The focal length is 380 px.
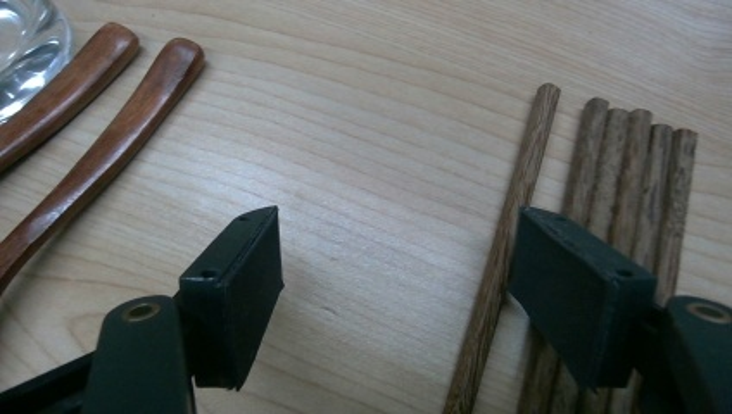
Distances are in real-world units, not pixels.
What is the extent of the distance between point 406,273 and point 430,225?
0.056 feet

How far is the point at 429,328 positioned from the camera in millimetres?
107

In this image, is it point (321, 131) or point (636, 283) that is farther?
point (321, 131)

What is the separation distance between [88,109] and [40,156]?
2.2 cm

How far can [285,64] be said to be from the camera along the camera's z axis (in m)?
0.14

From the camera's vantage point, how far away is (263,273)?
8.0cm

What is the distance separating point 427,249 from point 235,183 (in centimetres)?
6.6

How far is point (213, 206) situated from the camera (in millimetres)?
121

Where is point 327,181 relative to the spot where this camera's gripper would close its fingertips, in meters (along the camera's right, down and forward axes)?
(-0.021, -0.015, 0.011)

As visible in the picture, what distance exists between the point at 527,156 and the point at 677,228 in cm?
4.7

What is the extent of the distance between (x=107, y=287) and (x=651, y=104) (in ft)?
0.63

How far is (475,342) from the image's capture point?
0.10m

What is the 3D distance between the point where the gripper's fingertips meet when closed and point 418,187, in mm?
19

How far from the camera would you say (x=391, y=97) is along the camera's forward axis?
0.443 feet

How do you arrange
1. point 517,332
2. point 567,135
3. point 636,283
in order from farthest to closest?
point 567,135 > point 517,332 > point 636,283

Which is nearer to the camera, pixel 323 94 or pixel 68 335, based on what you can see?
pixel 68 335

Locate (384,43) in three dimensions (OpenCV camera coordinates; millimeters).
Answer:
(7, -63, 144)

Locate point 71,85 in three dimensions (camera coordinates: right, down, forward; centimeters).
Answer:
(-10.4, -4.3, 13.2)

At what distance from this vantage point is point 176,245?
4.58 inches

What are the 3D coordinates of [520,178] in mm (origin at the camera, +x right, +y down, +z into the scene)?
(50, -9, 121)

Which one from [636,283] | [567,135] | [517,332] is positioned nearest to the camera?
[636,283]

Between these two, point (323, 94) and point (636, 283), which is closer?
point (636, 283)

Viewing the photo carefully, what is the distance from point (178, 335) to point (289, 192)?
6.9 cm

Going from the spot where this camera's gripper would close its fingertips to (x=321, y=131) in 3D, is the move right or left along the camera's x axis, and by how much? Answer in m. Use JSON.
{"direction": "left", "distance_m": 0.024}

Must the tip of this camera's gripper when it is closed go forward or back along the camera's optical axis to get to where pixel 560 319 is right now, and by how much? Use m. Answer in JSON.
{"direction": "back", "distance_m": 0.037}

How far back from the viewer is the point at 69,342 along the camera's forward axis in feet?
0.35

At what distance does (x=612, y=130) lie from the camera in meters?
0.12
